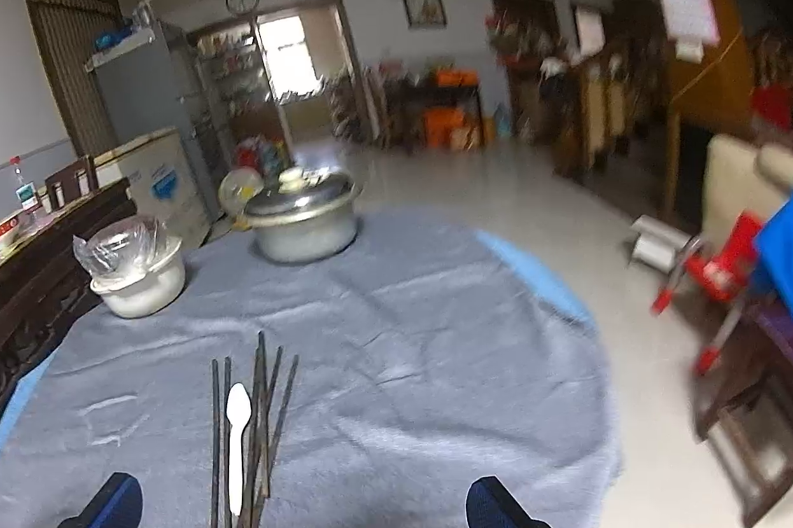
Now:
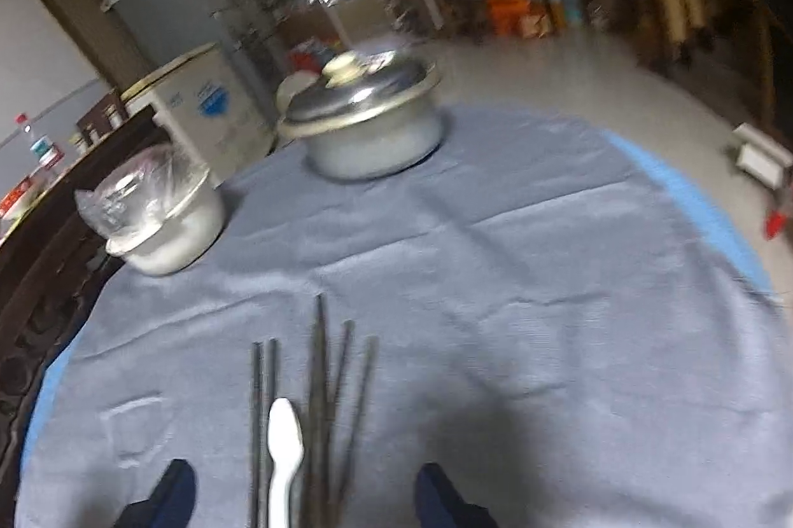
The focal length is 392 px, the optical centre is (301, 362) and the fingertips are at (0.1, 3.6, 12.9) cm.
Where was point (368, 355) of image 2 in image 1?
[293, 364]
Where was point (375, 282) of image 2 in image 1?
[299, 325]
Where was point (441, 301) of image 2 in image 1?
[342, 335]
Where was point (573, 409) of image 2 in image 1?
[424, 385]
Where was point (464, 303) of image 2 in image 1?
[357, 336]
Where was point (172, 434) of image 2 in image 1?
[146, 418]
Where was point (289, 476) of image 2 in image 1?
[242, 428]
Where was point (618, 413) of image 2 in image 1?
[455, 386]
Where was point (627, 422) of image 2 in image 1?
[460, 390]
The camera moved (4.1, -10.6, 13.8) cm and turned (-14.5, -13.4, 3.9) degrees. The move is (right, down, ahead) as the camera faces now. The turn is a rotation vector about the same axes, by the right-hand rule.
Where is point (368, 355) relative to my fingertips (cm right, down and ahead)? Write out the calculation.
Same point in image 1: (293, 364)
Lens distortion: small
Corrected for the turn = (293, 364) rotated by (14.5, 13.4, -3.9) degrees = (384, 259)
Disparity in y = 259 - 355 = -96 px
Pixels from centre = 259 - 362 = -103 px
Depth = (focal length * move down - pixels from centre * move ahead) / disparity = (392 * (-10.6) - (-103) * 13.8) / (-96) = (-4155.2 - (-1421.4)) / (-96) = -2733.8 / (-96) = 28.5 cm
Right of the camera = (x - centre x) * depth / focal length = (368 - 301) * 28.5 / 392 = 4.9 cm
Down from the camera = (y - centre y) * depth / focal length = (355 - 362) * 28.5 / 392 = -0.5 cm
From the fingertips = (right, down, depth) - fingertips = (4.9, -0.5, 28.5) - (0.1, 3.6, 12.9) = (4.8, -4.1, 15.6) cm
Between the fingers? no
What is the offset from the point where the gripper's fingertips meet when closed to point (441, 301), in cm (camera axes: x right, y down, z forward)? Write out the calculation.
Same point in image 1: (342, 335)
Lens distortion: small
Corrected for the turn = (342, 335) rotated by (14.5, 13.4, -3.9) degrees = (438, 220)
Disparity in y = 220 - 301 = -81 px
Pixels from centre = 220 - 362 = -142 px
Depth = (focal length * move down - pixels from centre * move ahead) / disparity = (392 * (-10.6) - (-142) * 13.8) / (-81) = (-4155.2 - (-1959.6)) / (-81) = -2195.6 / (-81) = 27.1 cm
Right of the camera ~ 10.3 cm
Down from the camera ~ -4.4 cm
From the fingertips = (right, down, depth) - fingertips = (10.3, -4.4, 27.1) - (0.1, 3.6, 12.9) = (10.2, -8.0, 14.2) cm
Between the fingers? no
